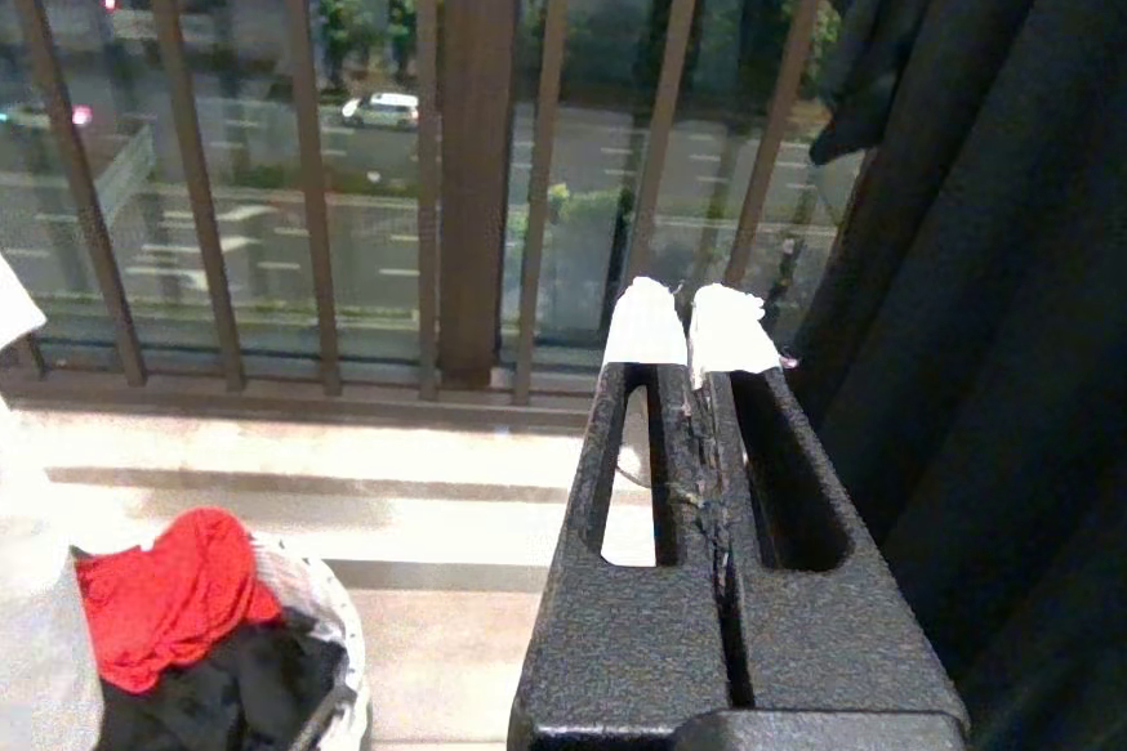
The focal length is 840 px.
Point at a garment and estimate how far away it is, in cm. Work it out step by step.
Position in the image: (170, 595)
Edge pixels: (148, 550), (199, 658)
Size in the image = √((199 - 148)² + (658 - 550)²) = 119 px
True size ≈ 12.1 cm
Depth = focal length × true size / size in the image = 840 × 12.1 / 119 = 85.4 cm
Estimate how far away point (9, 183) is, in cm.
97.5
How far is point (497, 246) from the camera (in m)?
1.02
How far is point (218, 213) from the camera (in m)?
1.01
